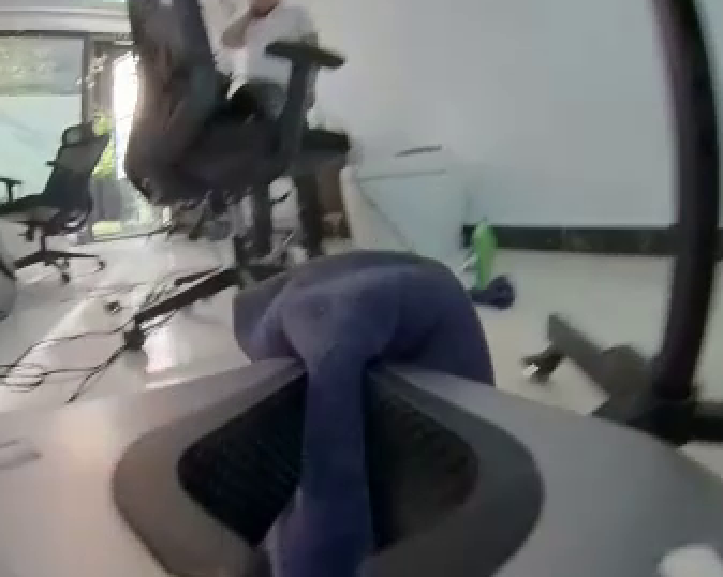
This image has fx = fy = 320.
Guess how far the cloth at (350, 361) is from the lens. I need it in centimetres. 10.3 centimetres.
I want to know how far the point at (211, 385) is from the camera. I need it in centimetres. 8.4 centimetres.
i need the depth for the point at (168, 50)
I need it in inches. 20.9 inches.
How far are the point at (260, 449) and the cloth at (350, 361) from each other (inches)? 1.4 inches.
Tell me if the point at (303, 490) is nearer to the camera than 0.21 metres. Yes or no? Yes.
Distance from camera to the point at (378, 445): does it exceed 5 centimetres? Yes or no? Yes.
